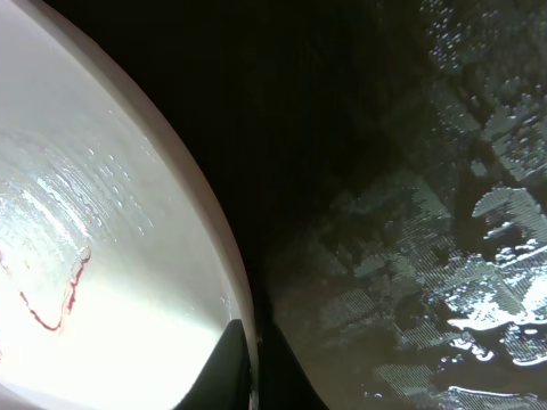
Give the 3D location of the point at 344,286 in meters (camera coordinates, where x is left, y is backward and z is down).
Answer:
(-0.017, -0.092, 0.020)

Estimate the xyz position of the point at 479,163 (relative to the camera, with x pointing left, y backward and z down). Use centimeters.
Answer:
(-3.9, -7.2, -0.8)

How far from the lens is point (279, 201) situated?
8.6 centimetres

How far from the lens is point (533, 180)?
2.80 inches

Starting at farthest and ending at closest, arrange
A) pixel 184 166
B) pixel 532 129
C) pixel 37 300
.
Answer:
pixel 37 300
pixel 184 166
pixel 532 129

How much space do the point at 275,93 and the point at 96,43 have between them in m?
0.044

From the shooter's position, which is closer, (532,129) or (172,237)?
(532,129)

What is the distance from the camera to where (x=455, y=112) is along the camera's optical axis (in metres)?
0.069

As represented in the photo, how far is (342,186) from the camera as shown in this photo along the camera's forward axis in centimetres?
8.0

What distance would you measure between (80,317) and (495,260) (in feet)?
0.391

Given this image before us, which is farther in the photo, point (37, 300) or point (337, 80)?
point (37, 300)

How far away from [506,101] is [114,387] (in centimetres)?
14.1

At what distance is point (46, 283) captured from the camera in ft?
0.382

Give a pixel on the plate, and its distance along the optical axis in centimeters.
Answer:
[41, 228], 10.8 centimeters

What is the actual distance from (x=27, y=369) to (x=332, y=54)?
15.5cm

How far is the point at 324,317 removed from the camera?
0.320 feet

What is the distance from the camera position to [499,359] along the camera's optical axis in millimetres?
90

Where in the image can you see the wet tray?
(462, 228)

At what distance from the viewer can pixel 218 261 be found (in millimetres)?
96
